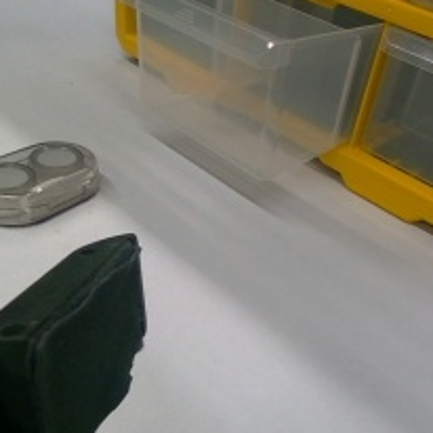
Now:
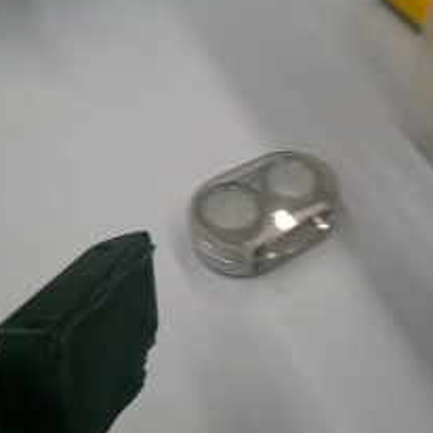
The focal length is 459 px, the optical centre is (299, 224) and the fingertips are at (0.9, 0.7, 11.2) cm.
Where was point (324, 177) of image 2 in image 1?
[85, 156]
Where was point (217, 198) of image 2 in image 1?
out of view
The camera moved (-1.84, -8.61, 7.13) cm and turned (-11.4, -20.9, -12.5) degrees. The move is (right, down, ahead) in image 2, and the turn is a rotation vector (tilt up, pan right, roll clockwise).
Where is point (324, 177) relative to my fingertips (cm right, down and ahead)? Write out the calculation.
In image 1: (85, 156)
Lens distortion: small
Corrected for the turn = (85, 156) rotated by (11.4, 20.9, 12.5) degrees = (287, 43)
Shift in y = 43 - 177 = -134 px
Pixels from centre = 43 - 224 = -181 px
Depth = (focal length * move down - pixels from centre * move ahead) / shift = (459 * (-8.61) - (-181) * 7.13) / (-134) = (-3951.99 - (-1290.53)) / (-134) = -2661.46 / (-134) = 19.9 cm
Right of the camera = (x - centre x) * depth / focal length = (324 - 299) * 19.9 / 459 = 1.1 cm
Down from the camera = (y - centre y) * depth / focal length = (177 - 224) * 19.9 / 459 = -2.0 cm
Offset = (right, down, depth) - fingertips = (1.1, -2.0, 19.9) - (0.9, 0.7, 11.2) = (0.2, -2.7, 8.7) cm
Between the fingers? no
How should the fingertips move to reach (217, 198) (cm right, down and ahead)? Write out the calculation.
In image 1: out of view, so can't triangulate
Depth: about 17.8 cm
Right of the camera = (x - centre x) * depth / focal length = (217 - 299) * 17.8 / 459 = -3.2 cm
Down from the camera = (y - centre y) * depth / focal length = (198 - 224) * 17.8 / 459 = -1.0 cm
Offset = (right, down, depth) - fingertips = (-3.2, -1.0, 17.8) - (0.9, 0.7, 11.2) = (-4.1, -1.7, 6.6) cm
Between the fingers? no
